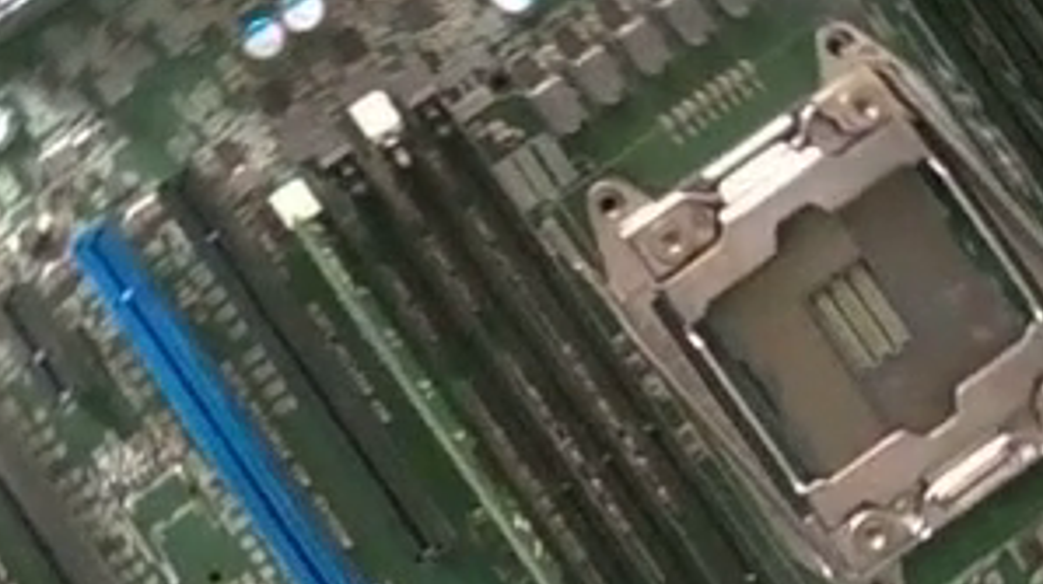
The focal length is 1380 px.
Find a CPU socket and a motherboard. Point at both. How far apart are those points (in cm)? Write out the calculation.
CPU socket: at (880, 333), depth ≈ 27.7 cm
Motherboard: at (701, 215), depth ≈ 27.6 cm
Difference across the image ≈ 4.3 cm
Depth difference = 27.7 - 27.6 = 0.1 cm
Total distance = √(difference across the image² + depth difference²) = √(4.3² + 0.1²) = 4.3 cm
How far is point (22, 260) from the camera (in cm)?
28.0
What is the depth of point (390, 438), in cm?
27.8
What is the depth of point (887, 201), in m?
0.276
